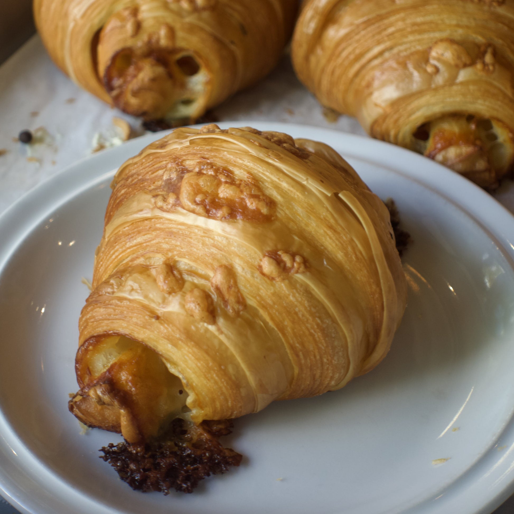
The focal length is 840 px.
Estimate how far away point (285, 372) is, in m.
0.260
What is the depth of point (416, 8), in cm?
34.9
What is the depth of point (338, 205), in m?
0.260
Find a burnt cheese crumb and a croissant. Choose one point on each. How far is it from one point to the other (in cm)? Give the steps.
Burnt cheese crumb: pixel (173, 458), depth ≈ 25.7 cm
Croissant: pixel (231, 284), depth ≈ 25.1 cm
Offset in the image plane ≈ 5.6 cm
Depth offset = 25.7 − 25.1 = 0.6 cm
Distance = √(offset in the image plane² + depth offset²) = √(5.6² + 0.6²) = 5.6 cm
